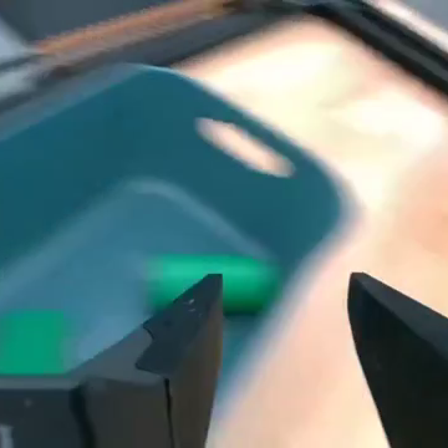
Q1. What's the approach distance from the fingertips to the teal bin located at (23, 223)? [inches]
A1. Approximately 3.4 in.

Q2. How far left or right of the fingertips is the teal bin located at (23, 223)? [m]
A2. It's 0.119 m left.

